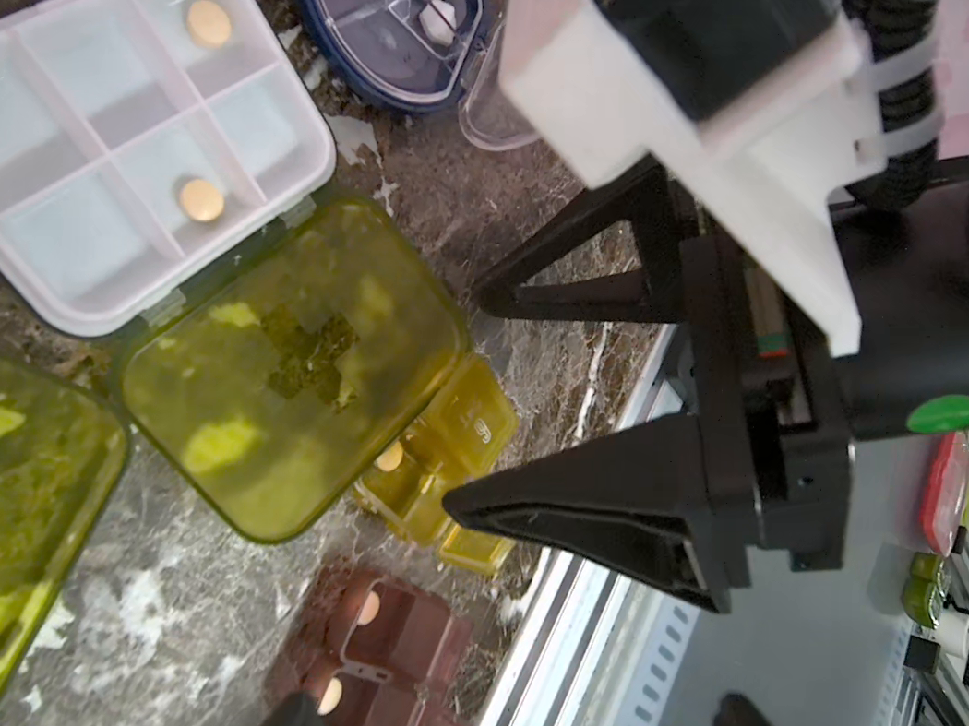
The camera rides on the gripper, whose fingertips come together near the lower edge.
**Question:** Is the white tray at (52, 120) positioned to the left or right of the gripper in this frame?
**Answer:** Left

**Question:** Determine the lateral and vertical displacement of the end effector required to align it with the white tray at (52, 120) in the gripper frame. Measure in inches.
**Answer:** Left: 4.4 inches; up: 2.8 inches

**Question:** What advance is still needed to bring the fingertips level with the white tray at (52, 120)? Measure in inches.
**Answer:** 3.8 inches

